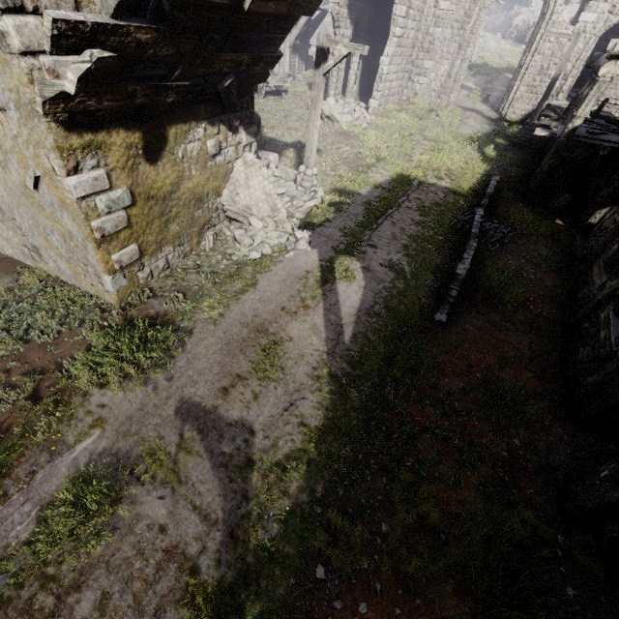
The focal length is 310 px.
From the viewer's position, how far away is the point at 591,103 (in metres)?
10.6

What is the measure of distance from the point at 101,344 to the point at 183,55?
5756 mm

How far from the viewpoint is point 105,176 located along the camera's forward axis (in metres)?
5.94

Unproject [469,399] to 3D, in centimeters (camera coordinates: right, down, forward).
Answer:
(335, 189, 648)

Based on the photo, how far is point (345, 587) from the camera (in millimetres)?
4285

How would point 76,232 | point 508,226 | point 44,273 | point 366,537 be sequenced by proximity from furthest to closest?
point 508,226 → point 44,273 → point 76,232 → point 366,537

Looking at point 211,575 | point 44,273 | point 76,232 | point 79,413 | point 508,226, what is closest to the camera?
point 211,575

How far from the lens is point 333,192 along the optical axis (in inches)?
484

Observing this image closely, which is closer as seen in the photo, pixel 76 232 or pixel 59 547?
pixel 59 547

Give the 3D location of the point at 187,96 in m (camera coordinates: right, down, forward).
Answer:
(-2.56, -4.47, 6.49)

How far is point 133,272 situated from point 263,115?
52.1ft

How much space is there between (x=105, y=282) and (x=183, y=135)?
385 cm

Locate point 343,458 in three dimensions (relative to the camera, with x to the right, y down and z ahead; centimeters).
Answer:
(60, 261, 541)

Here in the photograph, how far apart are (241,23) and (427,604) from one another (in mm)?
10047

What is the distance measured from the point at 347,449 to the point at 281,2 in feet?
28.3

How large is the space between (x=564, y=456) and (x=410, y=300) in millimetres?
4429

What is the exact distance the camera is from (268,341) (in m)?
6.84

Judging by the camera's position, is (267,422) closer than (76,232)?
Yes

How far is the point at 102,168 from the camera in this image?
5.87 m

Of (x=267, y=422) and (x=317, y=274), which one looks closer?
(x=267, y=422)

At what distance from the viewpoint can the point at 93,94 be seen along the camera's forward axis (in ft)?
16.0

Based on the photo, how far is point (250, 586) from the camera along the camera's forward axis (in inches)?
163

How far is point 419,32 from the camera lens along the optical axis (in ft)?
65.8
